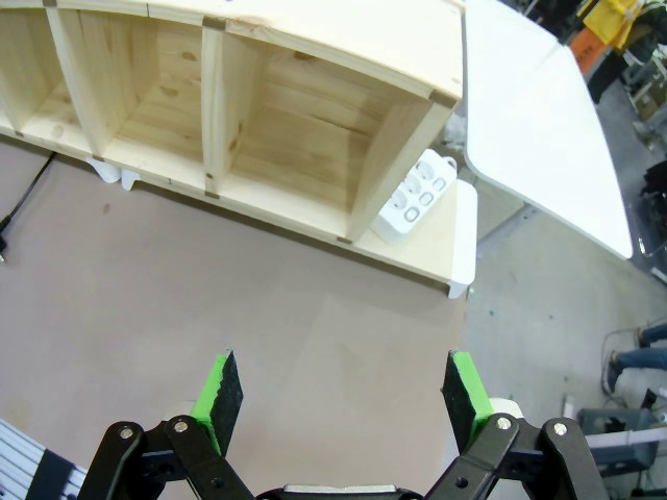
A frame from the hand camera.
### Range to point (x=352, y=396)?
The z-distance from the camera to point (x=352, y=396) is 495 mm.

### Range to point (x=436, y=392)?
The z-distance from the camera to point (x=436, y=392) is 528 mm.

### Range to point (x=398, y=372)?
The z-distance from the camera to point (x=398, y=372) is 525 mm.

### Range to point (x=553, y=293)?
The z-distance from the camera to point (x=553, y=293) is 1896 mm.

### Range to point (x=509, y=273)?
The z-distance from the camera to point (x=509, y=273) is 1843 mm.

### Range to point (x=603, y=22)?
The z-distance from the camera to point (x=603, y=22) is 2253 mm.

